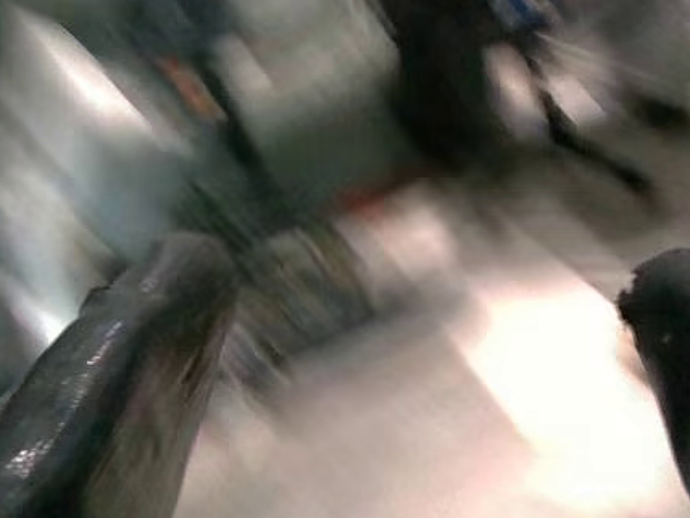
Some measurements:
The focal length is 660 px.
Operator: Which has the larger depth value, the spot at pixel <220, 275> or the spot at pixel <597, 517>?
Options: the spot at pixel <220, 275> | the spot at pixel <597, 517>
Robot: the spot at pixel <597, 517>
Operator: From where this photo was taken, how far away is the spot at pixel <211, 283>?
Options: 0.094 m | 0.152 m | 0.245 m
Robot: 0.094 m
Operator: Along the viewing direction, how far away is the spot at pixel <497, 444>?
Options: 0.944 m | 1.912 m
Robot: 0.944 m
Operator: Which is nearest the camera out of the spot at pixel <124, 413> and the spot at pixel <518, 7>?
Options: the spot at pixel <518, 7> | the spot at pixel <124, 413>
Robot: the spot at pixel <124, 413>
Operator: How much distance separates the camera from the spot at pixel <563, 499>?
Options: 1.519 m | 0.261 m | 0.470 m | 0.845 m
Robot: 0.845 m
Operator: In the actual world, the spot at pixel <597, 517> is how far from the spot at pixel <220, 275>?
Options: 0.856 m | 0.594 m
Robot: 0.856 m
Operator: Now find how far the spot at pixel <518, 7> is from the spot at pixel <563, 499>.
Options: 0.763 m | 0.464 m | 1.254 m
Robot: 0.763 m
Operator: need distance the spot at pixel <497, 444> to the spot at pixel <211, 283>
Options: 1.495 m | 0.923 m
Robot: 0.923 m
